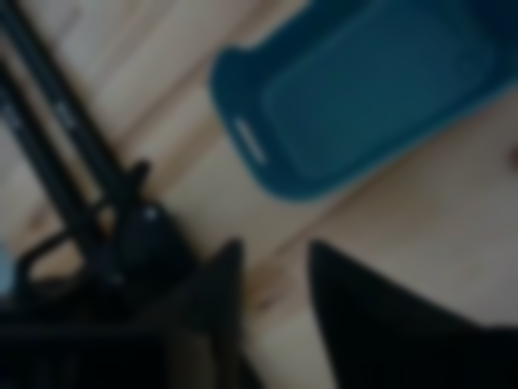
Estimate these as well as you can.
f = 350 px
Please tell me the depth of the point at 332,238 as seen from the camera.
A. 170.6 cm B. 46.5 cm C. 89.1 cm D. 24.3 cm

D

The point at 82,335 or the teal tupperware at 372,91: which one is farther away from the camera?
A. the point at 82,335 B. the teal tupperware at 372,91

B

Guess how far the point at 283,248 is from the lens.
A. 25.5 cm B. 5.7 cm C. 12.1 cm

A

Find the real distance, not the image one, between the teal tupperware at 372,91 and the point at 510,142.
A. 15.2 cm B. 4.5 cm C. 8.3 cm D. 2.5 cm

C

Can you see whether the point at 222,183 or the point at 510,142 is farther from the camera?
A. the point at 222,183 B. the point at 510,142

A

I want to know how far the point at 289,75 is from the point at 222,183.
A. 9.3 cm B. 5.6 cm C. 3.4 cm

A

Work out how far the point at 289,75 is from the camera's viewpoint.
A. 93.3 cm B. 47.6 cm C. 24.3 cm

C

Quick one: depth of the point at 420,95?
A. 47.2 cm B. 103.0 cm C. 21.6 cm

C

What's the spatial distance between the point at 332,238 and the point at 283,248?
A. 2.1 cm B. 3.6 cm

B

